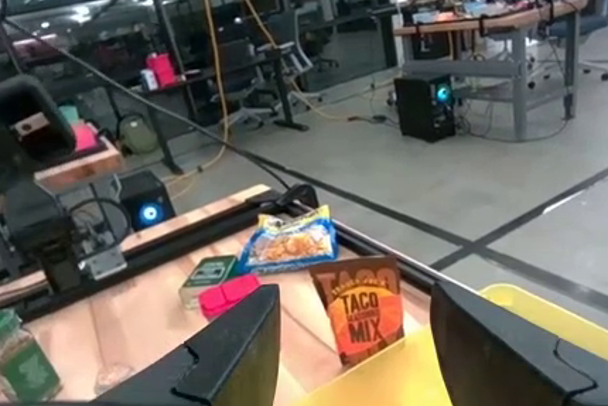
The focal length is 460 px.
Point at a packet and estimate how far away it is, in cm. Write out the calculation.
Location: (290, 245)
Edges: (243, 247), (336, 233)
Apparent size = sqrt((336 - 243)^2 + (247 - 233)^2) = 94 px
Actual size: about 13.9 cm
Depth = focal length * actual size / apparent size = 460 * 13.9 / 94 = 68.0 cm
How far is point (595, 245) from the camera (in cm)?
201.5
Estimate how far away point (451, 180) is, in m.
2.924
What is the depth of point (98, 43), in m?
4.089
